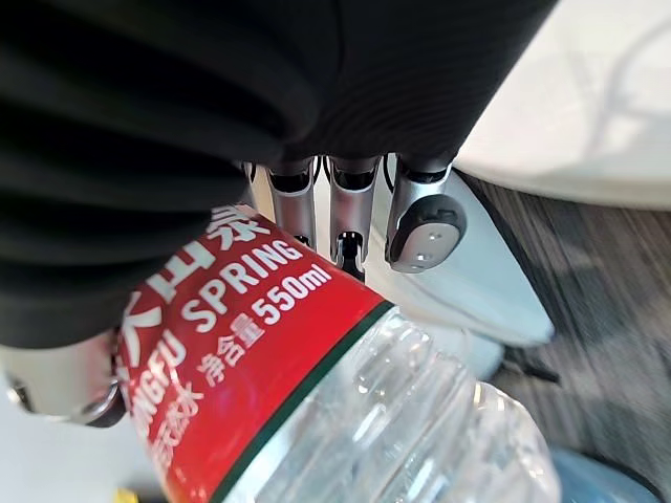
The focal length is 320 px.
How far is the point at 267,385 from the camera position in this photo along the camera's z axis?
64 mm

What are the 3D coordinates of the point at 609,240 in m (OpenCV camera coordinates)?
(0.481, -0.040, 0.531)

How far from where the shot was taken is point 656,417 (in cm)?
44.0

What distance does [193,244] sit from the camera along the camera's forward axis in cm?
7.8

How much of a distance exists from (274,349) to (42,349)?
47 millimetres

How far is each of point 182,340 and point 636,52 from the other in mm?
209

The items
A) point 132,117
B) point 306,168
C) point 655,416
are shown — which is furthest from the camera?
point 655,416

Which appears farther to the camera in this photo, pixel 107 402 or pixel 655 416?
pixel 655 416

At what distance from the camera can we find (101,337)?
0.229 feet

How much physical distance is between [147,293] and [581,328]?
676 millimetres

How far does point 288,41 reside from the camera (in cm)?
4.3

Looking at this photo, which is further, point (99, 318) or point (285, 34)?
point (99, 318)

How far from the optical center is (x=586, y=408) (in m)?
0.511

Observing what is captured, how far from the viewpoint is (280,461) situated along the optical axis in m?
0.060

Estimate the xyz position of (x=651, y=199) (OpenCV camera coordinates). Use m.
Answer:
(0.112, -0.022, 0.107)

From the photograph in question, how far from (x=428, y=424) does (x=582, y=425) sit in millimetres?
637

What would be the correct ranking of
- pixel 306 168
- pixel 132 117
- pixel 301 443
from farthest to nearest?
pixel 306 168
pixel 301 443
pixel 132 117

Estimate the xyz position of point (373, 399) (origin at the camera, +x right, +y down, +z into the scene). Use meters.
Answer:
(0.010, 0.029, 0.067)

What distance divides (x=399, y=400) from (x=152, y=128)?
67 millimetres

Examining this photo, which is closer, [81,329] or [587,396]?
[81,329]

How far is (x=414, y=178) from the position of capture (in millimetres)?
108

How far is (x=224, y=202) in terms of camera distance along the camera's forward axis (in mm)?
61

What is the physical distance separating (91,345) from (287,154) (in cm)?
5.9
